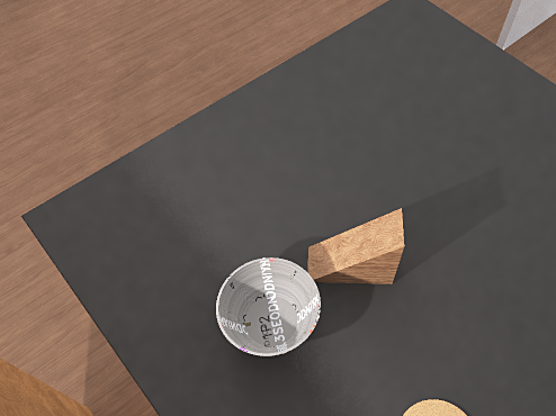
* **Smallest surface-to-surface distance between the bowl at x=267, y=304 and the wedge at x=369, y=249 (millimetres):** 33
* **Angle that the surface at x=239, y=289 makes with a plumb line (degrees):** 25
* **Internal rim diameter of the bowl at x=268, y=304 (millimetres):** 124
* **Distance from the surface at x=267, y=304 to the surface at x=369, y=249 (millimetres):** 160
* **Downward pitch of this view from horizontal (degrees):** 58
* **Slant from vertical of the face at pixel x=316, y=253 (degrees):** 47
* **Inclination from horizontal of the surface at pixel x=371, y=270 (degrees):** 90
